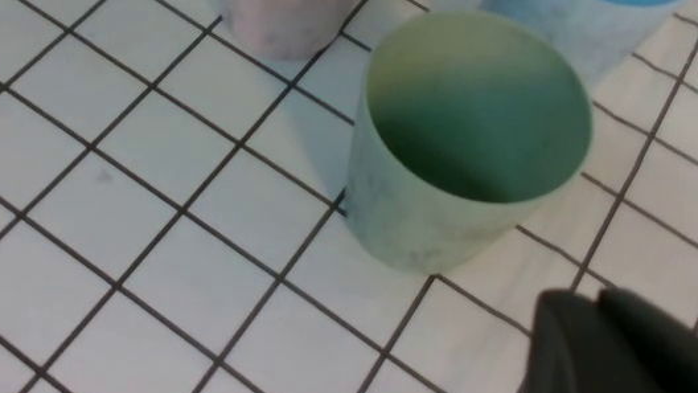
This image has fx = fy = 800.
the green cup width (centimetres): 9.6
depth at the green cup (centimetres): 32.2
